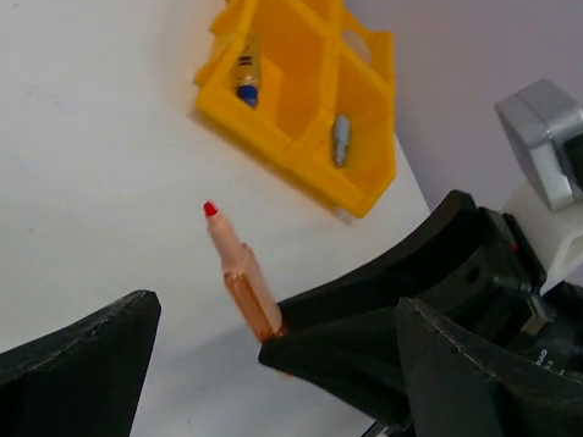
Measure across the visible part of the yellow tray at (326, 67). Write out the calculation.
Actual size ~ 24.3 cm
Edges: (222, 14), (393, 126)
Size in the image = sqrt((393 - 222)**2 + (126 - 14)**2) = 204 px
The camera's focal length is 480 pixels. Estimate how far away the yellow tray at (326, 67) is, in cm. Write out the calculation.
Distance from the camera = focal length * actual size / size in the image = 480 * 24.3 / 204 = 57.2 cm
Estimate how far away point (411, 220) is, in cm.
72.1
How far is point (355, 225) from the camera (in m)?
0.609
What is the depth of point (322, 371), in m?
0.235
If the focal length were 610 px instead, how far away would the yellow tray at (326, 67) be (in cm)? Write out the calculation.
Distance from the camera = focal length * actual size / size in the image = 610 * 24.3 / 204 = 72.7 cm
